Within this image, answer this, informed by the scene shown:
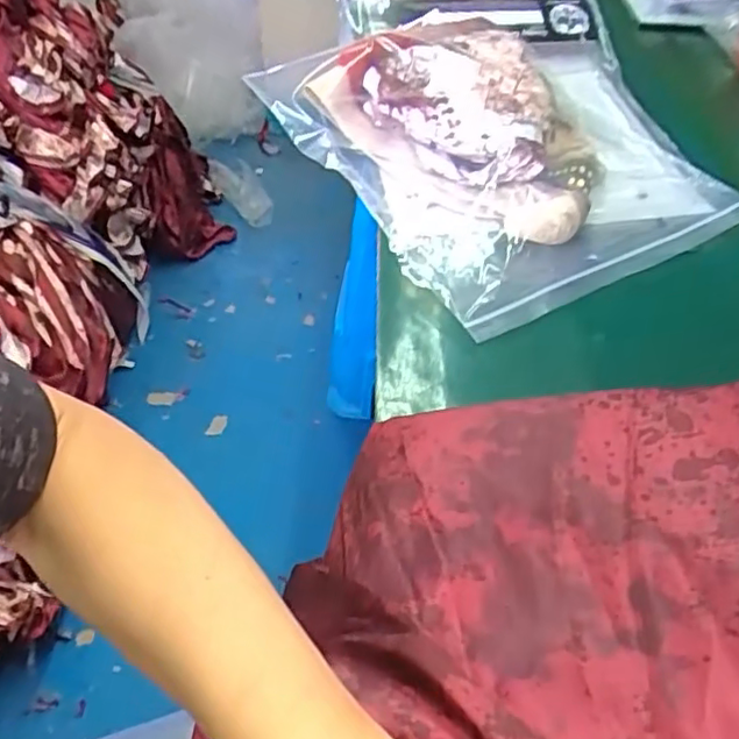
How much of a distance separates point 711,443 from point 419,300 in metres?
0.241

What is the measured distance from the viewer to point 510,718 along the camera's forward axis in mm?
312

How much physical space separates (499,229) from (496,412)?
183 mm

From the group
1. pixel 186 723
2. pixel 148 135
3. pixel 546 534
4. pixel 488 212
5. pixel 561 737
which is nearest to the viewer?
pixel 561 737

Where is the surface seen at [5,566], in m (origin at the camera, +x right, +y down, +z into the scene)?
(-0.523, 0.283, 1.047)

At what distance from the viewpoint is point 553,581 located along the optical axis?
1.254ft

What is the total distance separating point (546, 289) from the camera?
55.0 centimetres

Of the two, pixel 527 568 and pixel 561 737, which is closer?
pixel 561 737

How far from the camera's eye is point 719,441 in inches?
16.48

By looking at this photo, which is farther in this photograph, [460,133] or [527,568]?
[460,133]

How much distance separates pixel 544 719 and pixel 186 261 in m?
1.689

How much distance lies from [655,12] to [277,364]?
0.996m

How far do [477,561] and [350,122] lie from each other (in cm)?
49.3

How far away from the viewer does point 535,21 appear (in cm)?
80.1

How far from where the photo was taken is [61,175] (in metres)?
1.504

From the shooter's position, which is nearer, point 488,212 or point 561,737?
point 561,737

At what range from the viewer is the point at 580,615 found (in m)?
0.368

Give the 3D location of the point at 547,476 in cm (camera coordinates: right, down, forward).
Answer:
(10.6, 6.4, 42.7)

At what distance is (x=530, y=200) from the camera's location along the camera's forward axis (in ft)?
1.931

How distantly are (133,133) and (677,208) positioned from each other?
138.4cm

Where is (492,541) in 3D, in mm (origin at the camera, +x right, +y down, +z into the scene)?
(68, 95, 394)

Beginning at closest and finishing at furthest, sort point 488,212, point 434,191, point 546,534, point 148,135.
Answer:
point 546,534, point 488,212, point 434,191, point 148,135

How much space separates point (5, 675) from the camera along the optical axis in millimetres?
1098
